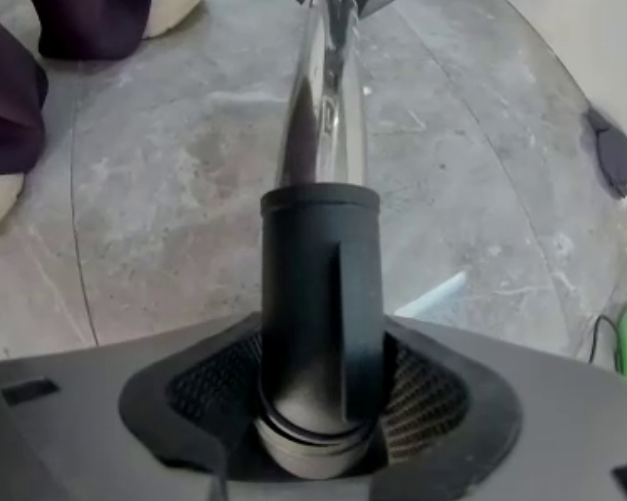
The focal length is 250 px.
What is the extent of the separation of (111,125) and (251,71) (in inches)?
5.33

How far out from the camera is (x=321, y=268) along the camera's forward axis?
0.087 meters

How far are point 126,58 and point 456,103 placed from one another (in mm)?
361

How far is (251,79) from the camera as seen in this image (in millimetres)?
190

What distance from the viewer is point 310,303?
0.088 metres

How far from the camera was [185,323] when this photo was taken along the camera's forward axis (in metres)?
0.165

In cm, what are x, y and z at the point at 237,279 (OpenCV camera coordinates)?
(-5.1, 2.1, 17.4)

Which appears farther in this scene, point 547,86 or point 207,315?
point 547,86

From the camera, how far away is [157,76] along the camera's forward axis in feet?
0.578

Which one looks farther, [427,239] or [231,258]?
[427,239]

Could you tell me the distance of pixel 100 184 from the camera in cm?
16.1

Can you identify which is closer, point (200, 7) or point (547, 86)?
point (200, 7)

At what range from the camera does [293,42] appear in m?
0.202

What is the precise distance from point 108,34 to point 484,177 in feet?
1.311

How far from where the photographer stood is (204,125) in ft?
0.590

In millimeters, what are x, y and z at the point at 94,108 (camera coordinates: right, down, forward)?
(-202, -115, 164)

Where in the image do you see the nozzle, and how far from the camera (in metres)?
[320,295], 0.087 metres
